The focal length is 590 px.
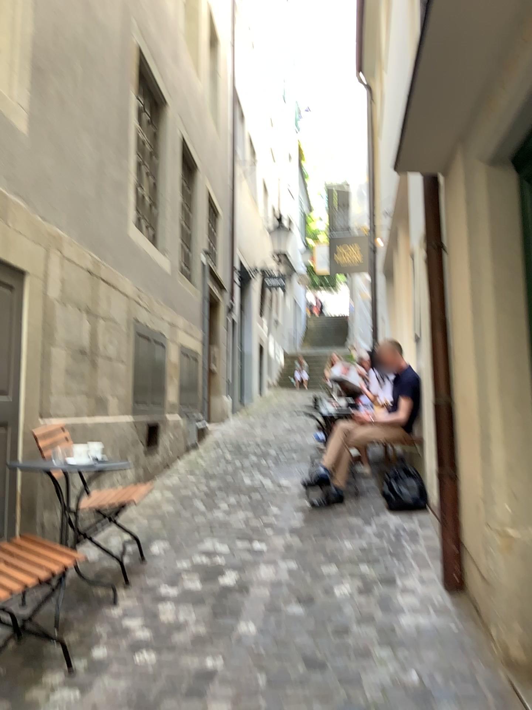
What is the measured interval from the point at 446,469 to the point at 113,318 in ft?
9.49

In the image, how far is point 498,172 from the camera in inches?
99.5

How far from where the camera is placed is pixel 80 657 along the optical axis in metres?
2.51

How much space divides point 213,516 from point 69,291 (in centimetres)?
209

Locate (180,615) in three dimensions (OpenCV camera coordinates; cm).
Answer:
(-43, 131, 294)

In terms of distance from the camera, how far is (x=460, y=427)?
3.10 metres

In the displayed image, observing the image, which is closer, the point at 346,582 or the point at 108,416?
the point at 346,582

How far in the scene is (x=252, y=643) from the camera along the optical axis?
8.75ft

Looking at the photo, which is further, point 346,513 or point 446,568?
point 346,513

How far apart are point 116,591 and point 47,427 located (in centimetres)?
97

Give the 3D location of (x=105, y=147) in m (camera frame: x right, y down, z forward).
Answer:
(-1.27, -1.61, 4.62)

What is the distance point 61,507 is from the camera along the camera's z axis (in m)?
2.98

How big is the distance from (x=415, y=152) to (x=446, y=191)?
0.33m

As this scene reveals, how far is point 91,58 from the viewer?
4.27 metres

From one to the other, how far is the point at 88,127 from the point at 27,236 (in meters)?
1.35

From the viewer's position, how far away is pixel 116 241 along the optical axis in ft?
16.0

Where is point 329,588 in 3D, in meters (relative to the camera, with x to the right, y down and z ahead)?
(0.35, 1.30, 3.26)

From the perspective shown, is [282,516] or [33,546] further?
[282,516]

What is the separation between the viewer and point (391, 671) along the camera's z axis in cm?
240

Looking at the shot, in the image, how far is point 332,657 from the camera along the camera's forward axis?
252 cm

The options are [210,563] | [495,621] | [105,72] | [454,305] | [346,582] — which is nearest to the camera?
[495,621]

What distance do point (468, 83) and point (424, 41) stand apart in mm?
342

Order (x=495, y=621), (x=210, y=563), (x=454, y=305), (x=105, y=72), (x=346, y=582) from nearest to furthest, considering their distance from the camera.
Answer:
(x=495, y=621) → (x=454, y=305) → (x=346, y=582) → (x=210, y=563) → (x=105, y=72)
